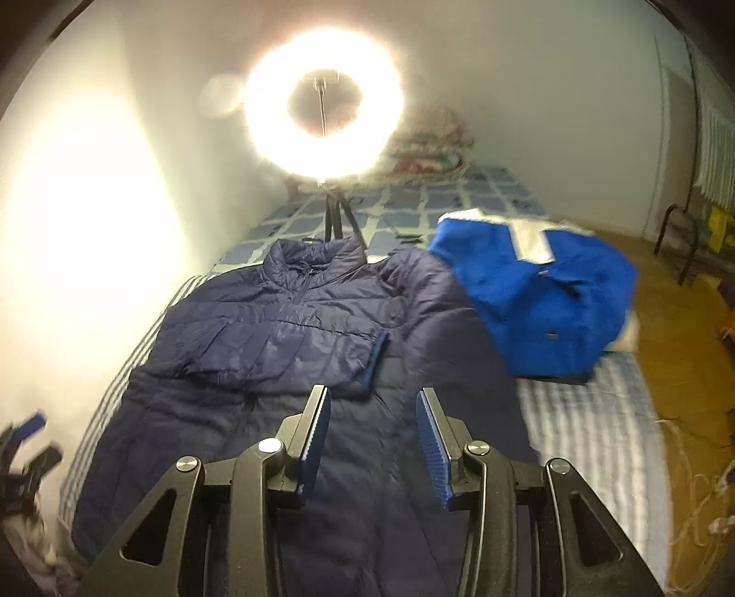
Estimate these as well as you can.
Is the navy puffer jacket at (257, 366) farther from the camera than the bright blue garment at (542, 299)?
Answer:
Yes.
Could you estimate how far point (535, 322) is from the camera in inches? No need to be exact. Number only.
Answer:
12
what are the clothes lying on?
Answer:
they're lying on a bed with patterned and striped covers.
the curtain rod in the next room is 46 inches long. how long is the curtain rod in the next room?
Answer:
the curtain rod in the next room is 46 inches long.
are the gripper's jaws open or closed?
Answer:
open, with nothing between them
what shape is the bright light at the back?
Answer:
it's shaped like a ring.
